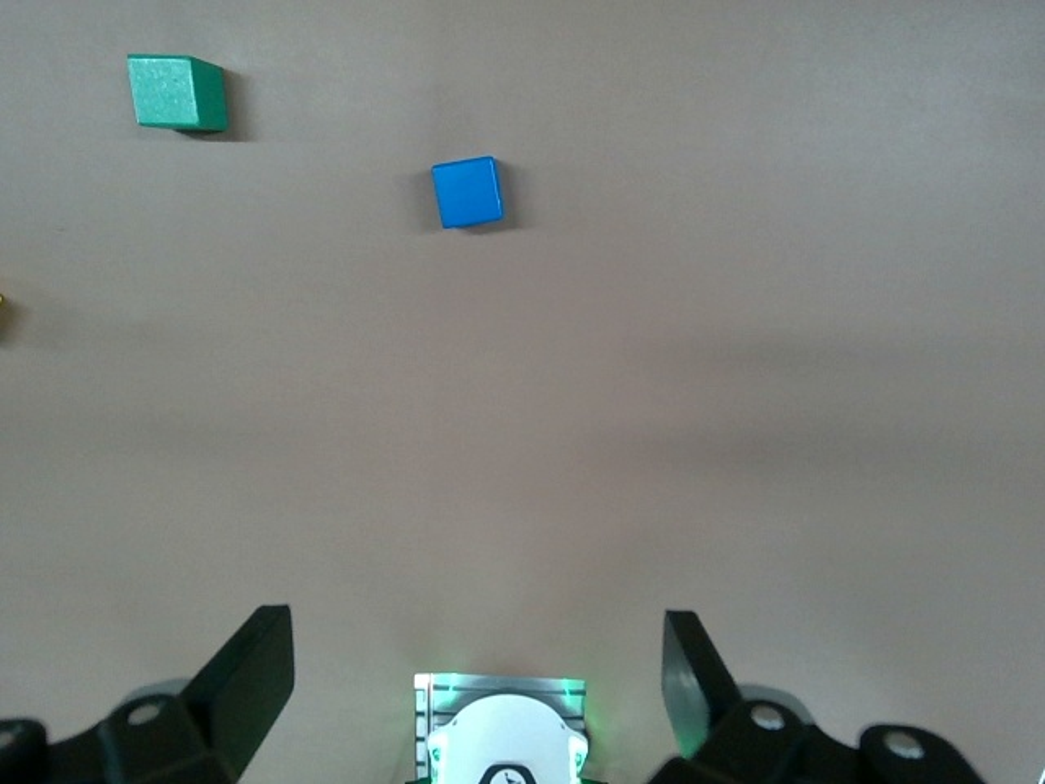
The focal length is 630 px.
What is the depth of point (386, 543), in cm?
66.3
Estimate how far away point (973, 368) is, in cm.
60.2
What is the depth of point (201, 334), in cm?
58.9
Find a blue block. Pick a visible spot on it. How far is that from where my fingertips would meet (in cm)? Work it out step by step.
Where the fingertips would meet: pixel (485, 624), depth ≈ 16.4 cm
Blue block: pixel (466, 183), depth ≈ 50.3 cm
Forward = object depth - fingertip depth = 50.3 - 16.4 = 33.9 cm
Right of the fingertips ≈ -3.7 cm
Down from the fingertips ≈ -22.8 cm
Distance = sqrt(forward^2 + right^2 + down^2) = sqrt(33.9^2 + (-3.7)^2 + (-22.8)^2) = 41.0 cm
